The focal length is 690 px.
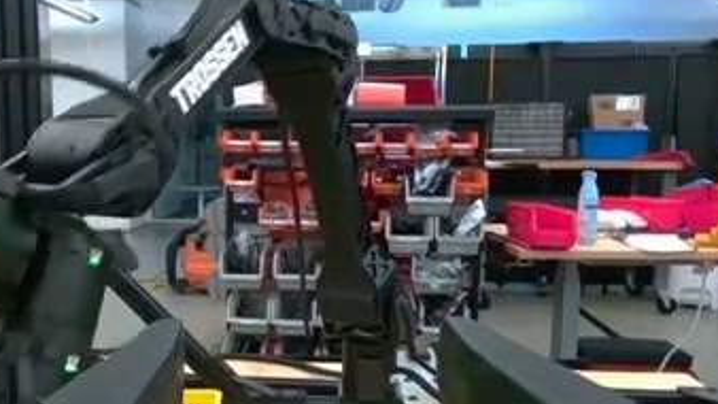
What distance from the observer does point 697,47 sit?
4.80 m

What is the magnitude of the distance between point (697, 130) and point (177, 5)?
3581 millimetres

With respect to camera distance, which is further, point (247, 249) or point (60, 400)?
point (247, 249)

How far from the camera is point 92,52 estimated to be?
4.77 meters

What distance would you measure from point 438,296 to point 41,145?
6.885 ft

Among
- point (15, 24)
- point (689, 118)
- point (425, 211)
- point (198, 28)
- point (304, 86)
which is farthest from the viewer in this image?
point (689, 118)

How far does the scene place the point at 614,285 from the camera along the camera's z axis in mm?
5111

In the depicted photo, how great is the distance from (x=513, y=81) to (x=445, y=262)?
2697 mm

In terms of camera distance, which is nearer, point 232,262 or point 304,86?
point 304,86

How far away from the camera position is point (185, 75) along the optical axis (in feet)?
1.44

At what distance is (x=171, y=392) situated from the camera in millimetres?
87

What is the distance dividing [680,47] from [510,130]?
1448mm

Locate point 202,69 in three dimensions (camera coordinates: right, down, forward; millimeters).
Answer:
(-106, -89, 454)

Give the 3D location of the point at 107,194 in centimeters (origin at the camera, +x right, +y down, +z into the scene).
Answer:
(-13.4, -0.4, 34.8)

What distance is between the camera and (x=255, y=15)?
19.93 inches

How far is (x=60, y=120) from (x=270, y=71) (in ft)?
0.72

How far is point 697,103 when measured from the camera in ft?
15.59

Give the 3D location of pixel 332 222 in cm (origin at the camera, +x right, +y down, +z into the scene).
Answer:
(-2.8, 1.9, 65.2)

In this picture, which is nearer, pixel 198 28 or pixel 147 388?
pixel 147 388

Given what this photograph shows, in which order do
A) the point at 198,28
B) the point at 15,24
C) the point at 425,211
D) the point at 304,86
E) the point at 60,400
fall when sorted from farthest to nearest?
the point at 425,211
the point at 15,24
the point at 304,86
the point at 198,28
the point at 60,400

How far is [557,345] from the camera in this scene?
2.66 metres

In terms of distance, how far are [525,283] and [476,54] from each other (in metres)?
1.57

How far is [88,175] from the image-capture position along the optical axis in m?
0.34
